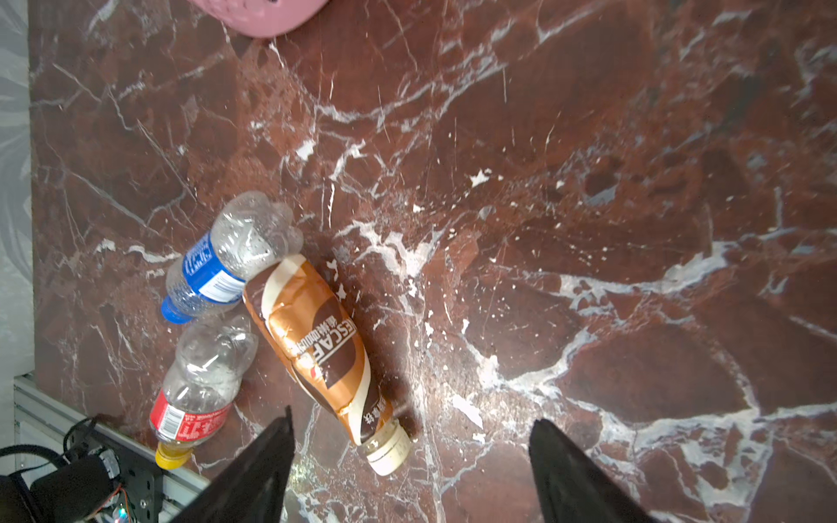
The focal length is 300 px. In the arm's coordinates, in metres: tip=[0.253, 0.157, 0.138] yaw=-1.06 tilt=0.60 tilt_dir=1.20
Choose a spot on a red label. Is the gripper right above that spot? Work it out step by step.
Red label: pixel (178, 426)
Going straight down, the gripper lands at: (476, 335)
Gap right in the picture ~ -0.244 m
Gap up in the picture ~ -0.082 m
Picture right, in the arm's axes = (cos(yaw), sin(yaw)) = (cos(-1.06), sin(-1.06)) = (0.489, -0.872)
Picture up, in the arm's axes = (-sin(yaw), cos(yaw)) = (0.872, 0.489)
Move = gap right * picture right + gap up * picture up = -0.244 * (0.489, -0.872) + (-0.082) * (0.872, 0.489) = (-0.191, 0.173) m
New position = tip + move = (0.253, 0.157) + (-0.191, 0.173) = (0.062, 0.330) m
Length of the move = sqrt((-0.191)**2 + 0.173**2) = 0.258 m
Lined up (within 0.02 m)? 0.258 >= 0.02, so no
